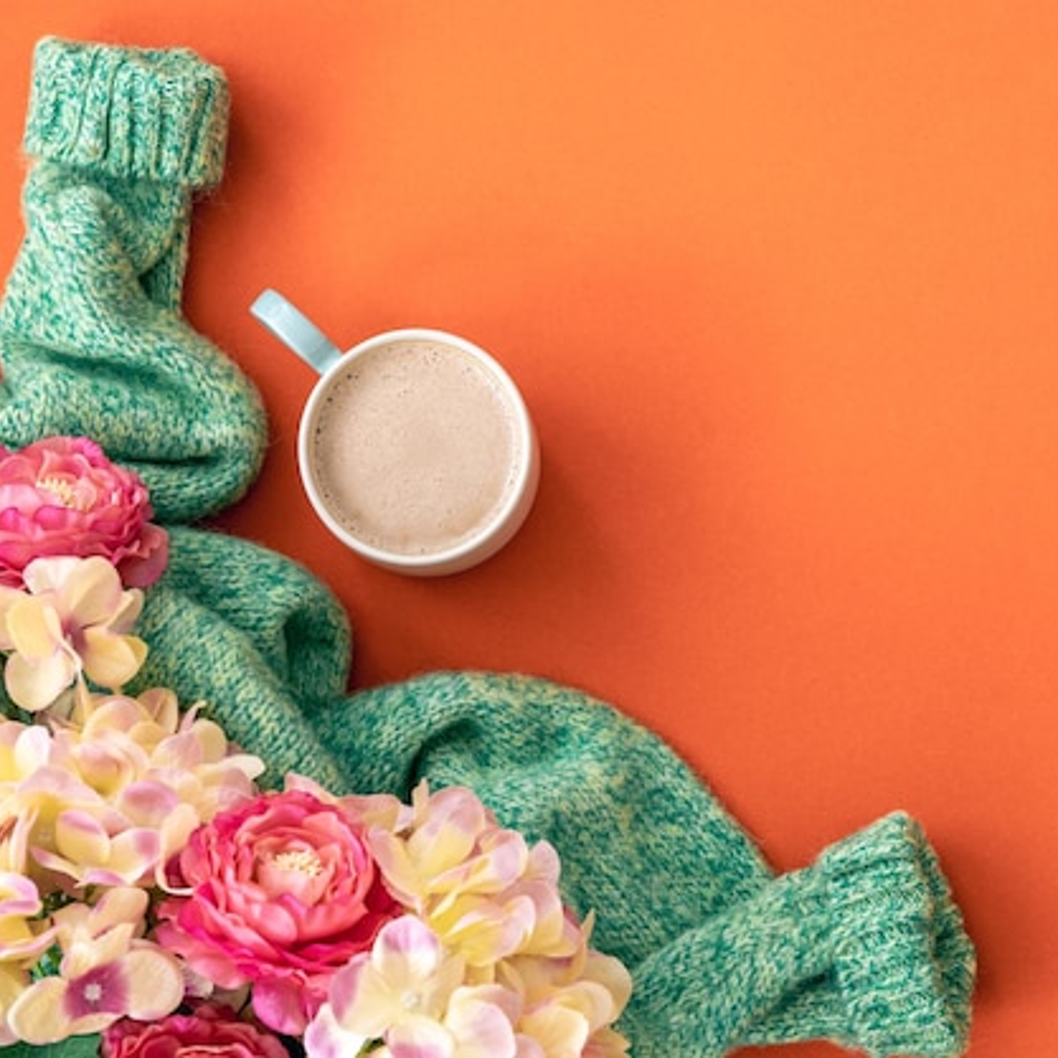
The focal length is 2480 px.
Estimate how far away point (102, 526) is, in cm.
89.1
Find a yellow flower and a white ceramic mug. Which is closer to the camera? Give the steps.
Yellow flower: pixel (62, 627), depth ≈ 81.8 cm
White ceramic mug: pixel (412, 445), depth ≈ 98.2 cm
Depths: 81.8 < 98.2
Closer to the camera: yellow flower
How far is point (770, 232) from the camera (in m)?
1.035
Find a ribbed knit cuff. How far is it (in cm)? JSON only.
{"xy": [128, 112], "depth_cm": 100.7}
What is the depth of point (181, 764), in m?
0.779
